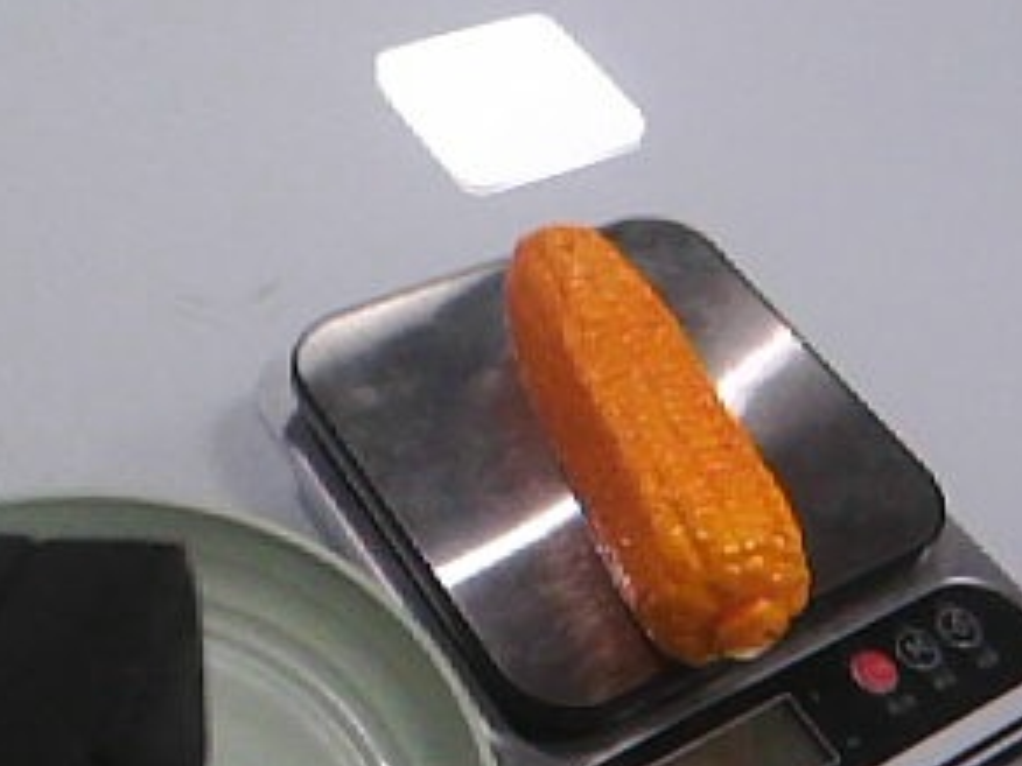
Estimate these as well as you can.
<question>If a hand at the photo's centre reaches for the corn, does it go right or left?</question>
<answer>right</answer>
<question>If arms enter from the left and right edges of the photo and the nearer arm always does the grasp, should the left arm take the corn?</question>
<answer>no</answer>
